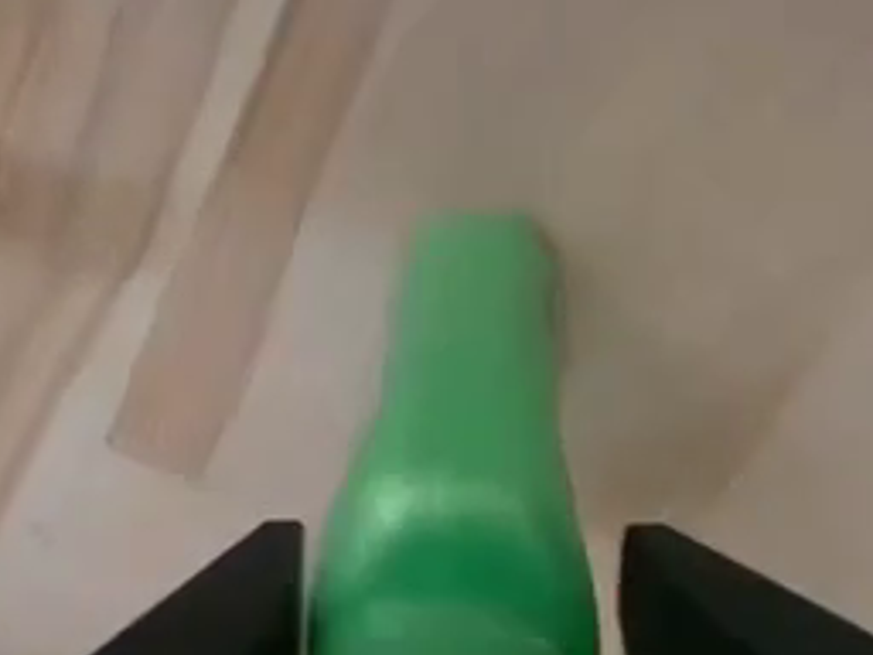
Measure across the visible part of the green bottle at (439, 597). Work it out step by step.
Actual size ≈ 2.2 cm
Endpoints: (315, 597), (591, 597)
Apparent size = 591 − 315 = 276 px
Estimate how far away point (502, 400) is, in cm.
10.4
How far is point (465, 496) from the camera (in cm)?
8.7
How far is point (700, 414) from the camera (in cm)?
16.8
